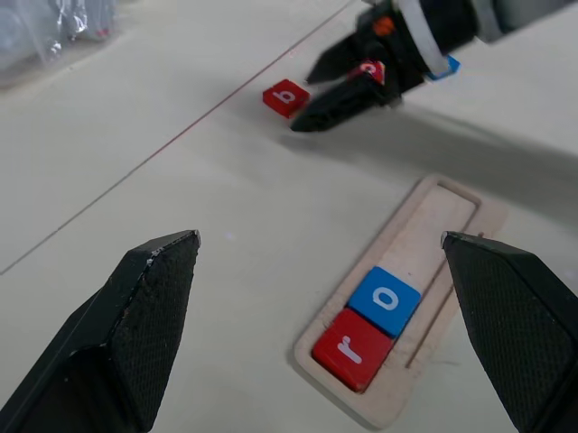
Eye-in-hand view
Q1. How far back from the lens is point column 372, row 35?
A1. approximately 23.6 cm

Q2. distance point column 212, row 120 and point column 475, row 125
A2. approximately 20.8 cm

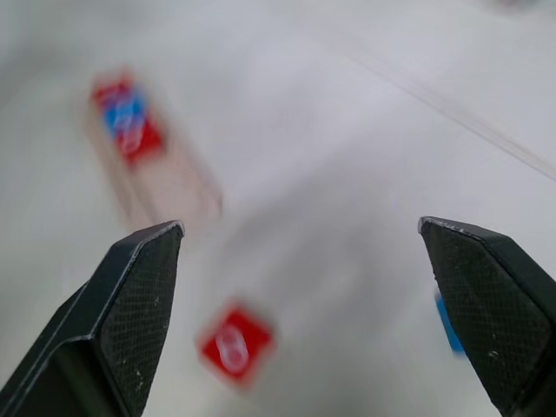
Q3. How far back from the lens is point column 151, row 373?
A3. approximately 7.5 cm

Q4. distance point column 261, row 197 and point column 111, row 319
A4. approximately 16.8 cm

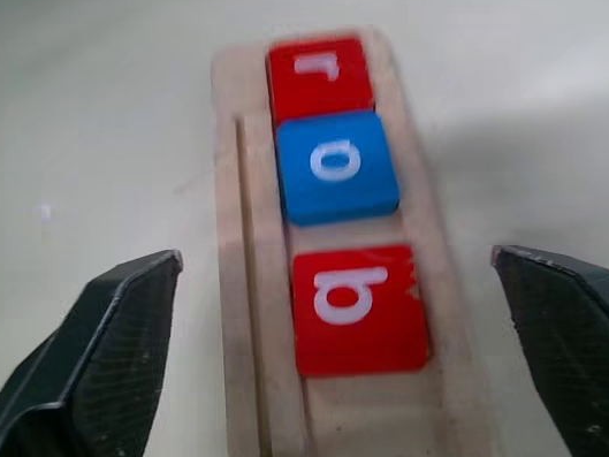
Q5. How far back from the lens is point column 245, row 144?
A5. approximately 14.0 cm

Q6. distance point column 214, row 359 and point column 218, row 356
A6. approximately 0.1 cm

